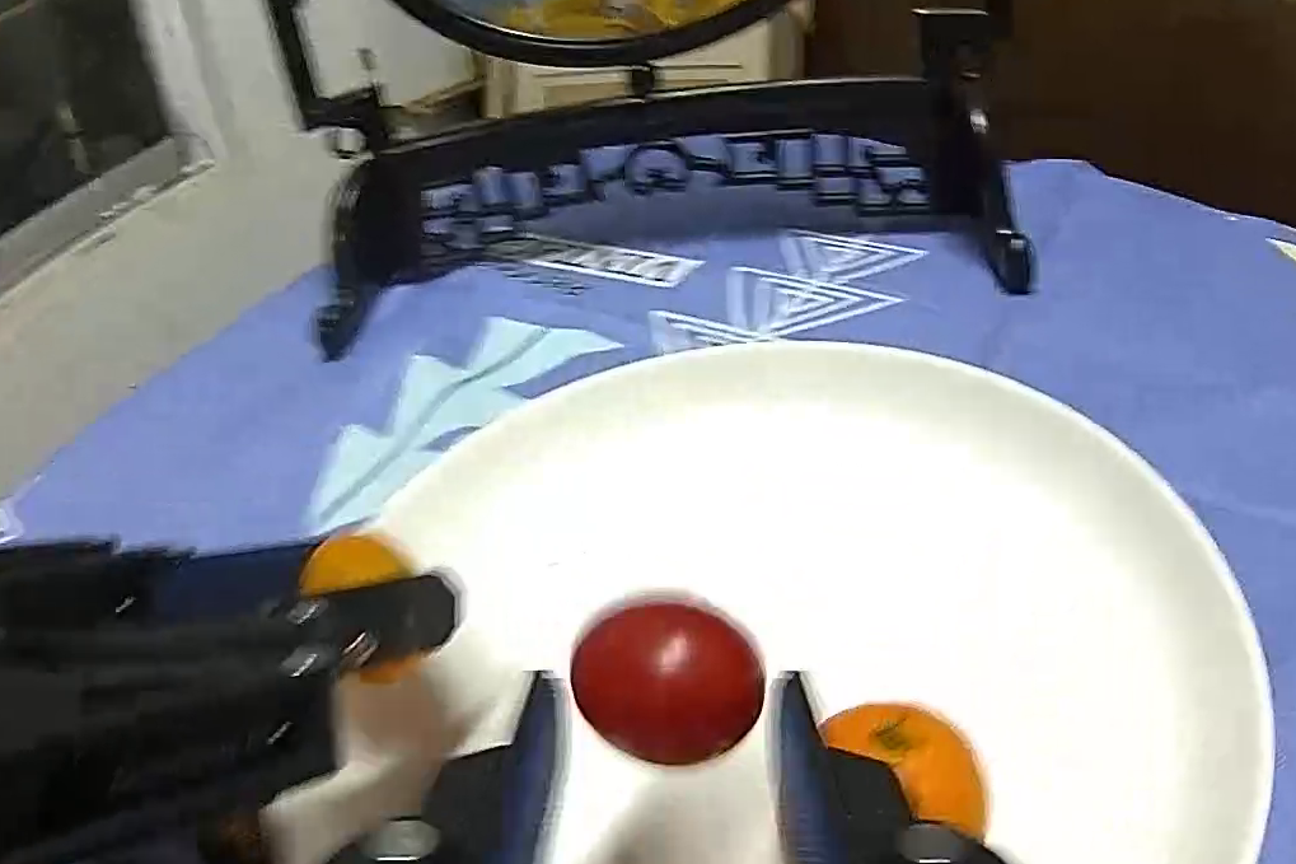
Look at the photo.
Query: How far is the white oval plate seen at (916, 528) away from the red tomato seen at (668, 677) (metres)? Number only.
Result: 0.147
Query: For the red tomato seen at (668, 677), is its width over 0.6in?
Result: Yep.
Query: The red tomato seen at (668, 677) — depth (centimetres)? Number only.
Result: 11.0
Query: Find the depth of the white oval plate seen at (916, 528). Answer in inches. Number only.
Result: 9.3
